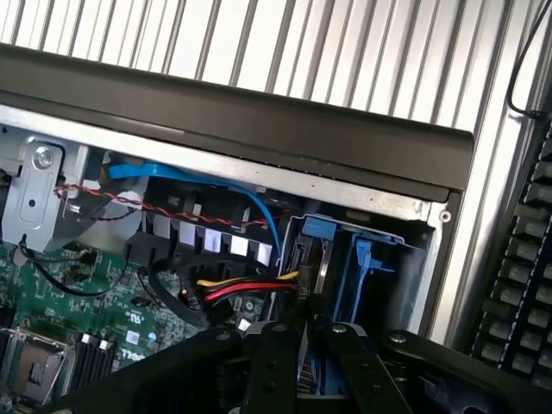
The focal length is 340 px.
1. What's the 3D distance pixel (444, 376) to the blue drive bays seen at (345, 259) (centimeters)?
Around 12.9 cm, point to point.
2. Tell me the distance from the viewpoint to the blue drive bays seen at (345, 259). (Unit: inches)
Depth: 8.5 in.
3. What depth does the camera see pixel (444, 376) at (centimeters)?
It's about 8.8 cm away.
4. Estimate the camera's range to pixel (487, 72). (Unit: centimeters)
It's 31.9 cm away.
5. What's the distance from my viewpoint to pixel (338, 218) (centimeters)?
That's 17.7 cm.
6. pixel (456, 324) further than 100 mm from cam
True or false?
True
